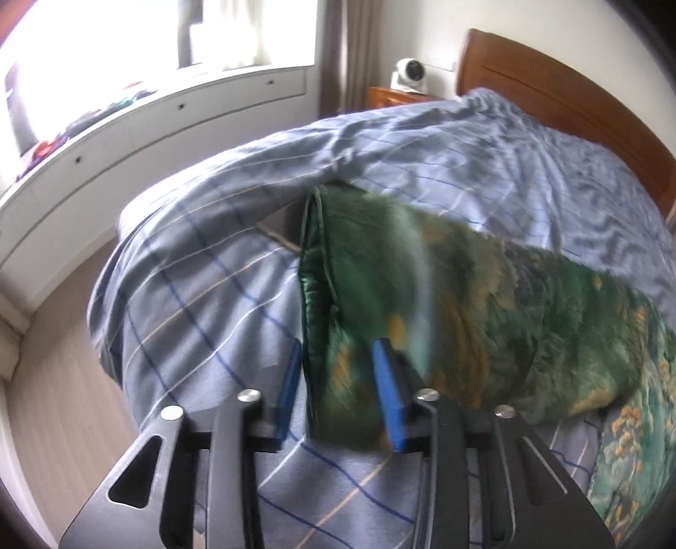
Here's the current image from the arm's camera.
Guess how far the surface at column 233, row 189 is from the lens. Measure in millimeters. Estimated at 293 mm.
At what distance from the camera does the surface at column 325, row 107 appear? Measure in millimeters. I'd say 1962 mm.
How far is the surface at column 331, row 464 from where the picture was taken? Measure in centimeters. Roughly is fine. About 13 cm from the camera.
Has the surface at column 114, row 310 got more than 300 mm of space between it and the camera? No
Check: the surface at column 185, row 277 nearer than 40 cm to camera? Yes
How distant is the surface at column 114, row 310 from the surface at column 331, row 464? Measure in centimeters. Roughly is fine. I'd say 22 cm.
